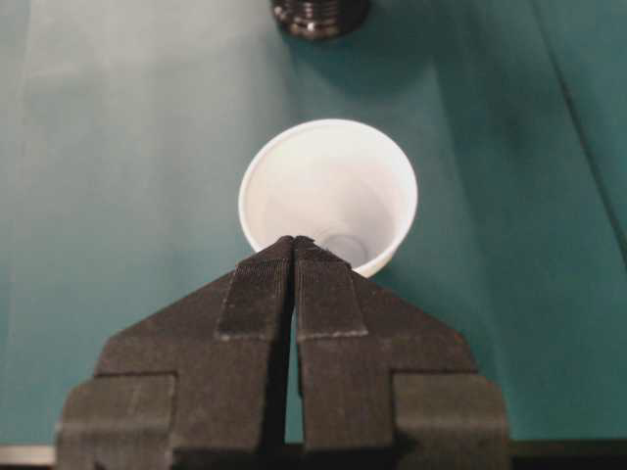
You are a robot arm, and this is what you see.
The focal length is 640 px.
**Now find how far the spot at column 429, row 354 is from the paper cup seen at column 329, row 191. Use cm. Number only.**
25.1

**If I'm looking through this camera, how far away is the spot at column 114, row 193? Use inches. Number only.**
15.1

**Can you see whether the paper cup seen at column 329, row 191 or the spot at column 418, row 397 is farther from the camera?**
paper cup seen at column 329, row 191

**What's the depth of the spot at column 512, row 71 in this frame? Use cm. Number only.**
37.7

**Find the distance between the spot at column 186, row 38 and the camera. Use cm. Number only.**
42.4

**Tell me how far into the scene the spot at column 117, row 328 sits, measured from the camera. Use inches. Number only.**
13.8

